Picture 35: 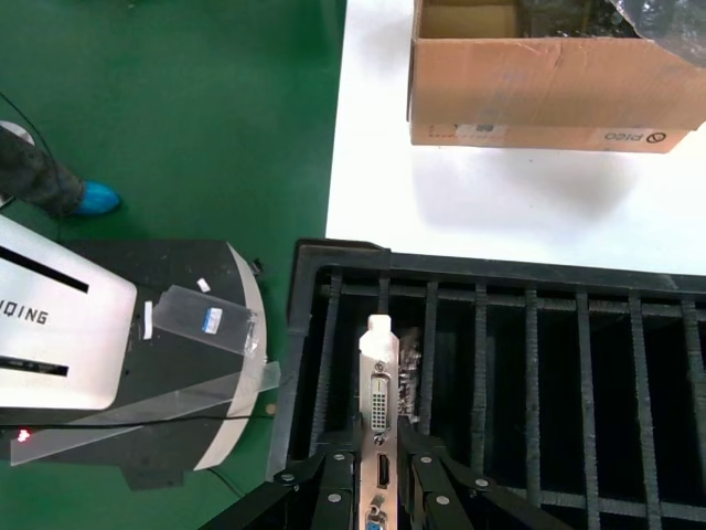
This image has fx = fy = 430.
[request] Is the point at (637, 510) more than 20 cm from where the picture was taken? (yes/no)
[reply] Yes
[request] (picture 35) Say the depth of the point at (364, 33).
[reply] Roughly 61.5 cm
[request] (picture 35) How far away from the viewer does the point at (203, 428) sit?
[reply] Roughly 89.1 cm
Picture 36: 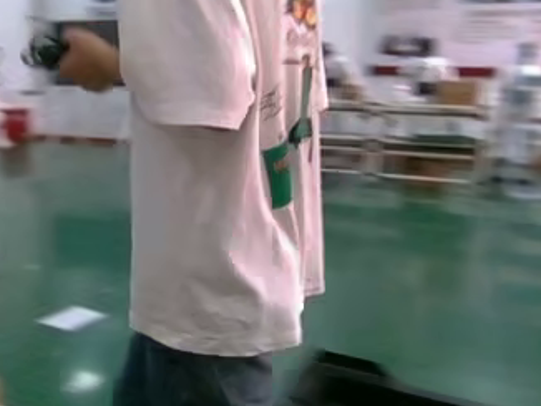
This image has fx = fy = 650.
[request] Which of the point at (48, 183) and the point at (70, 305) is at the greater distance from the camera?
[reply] The point at (48, 183)
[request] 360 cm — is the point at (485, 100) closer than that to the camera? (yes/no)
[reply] No
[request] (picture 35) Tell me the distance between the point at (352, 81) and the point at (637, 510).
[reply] Roughly 55.0 cm
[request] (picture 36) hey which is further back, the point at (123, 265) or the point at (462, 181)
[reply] The point at (462, 181)
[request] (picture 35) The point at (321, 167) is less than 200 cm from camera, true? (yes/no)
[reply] Yes
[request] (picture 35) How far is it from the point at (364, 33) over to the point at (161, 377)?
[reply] Roughly 77.6 cm
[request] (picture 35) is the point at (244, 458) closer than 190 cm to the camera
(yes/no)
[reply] Yes
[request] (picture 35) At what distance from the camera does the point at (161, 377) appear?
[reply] Roughly 92.2 cm
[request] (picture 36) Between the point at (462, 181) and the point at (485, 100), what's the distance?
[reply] Roughly 73.4 cm
